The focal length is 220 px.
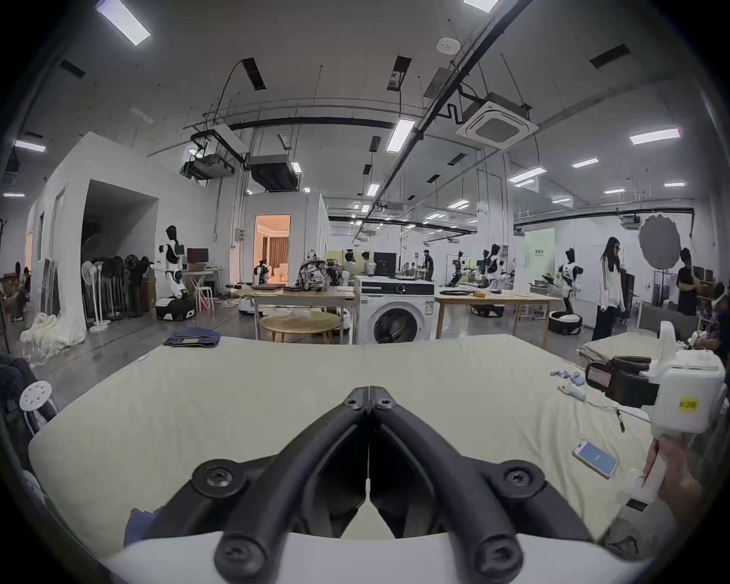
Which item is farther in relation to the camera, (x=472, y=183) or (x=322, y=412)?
(x=472, y=183)

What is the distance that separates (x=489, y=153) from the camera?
556.2cm

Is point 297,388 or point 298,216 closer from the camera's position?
point 297,388

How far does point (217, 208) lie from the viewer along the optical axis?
16.244 feet

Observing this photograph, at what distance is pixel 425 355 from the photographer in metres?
0.970

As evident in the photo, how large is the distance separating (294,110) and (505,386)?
6.728m

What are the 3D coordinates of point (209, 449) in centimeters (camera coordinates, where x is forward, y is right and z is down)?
(31.3, -34.7, 35.0)

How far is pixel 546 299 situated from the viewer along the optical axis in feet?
6.024

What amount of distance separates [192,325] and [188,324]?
8.6 cm

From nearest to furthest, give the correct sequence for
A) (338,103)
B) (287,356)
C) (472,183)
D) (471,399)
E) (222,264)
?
1. (471,399)
2. (287,356)
3. (338,103)
4. (222,264)
5. (472,183)

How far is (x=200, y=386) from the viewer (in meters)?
0.526

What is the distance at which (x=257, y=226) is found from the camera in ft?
19.943

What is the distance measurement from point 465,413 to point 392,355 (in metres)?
0.475

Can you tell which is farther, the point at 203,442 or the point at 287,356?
the point at 287,356

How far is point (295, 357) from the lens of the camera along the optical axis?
87.8 cm

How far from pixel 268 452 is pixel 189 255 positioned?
5396 mm

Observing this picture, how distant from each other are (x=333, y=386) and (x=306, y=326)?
119.0 centimetres

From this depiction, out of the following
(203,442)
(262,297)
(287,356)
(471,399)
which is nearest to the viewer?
(203,442)

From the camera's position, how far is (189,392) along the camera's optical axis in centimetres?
47.7

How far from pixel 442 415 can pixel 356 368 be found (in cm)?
39.6

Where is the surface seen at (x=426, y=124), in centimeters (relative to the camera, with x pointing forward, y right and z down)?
(317.2, 113.6, -315.7)

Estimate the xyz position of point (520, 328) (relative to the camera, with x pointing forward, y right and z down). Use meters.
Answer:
(3.286, 2.832, 0.661)

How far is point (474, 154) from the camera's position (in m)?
6.223
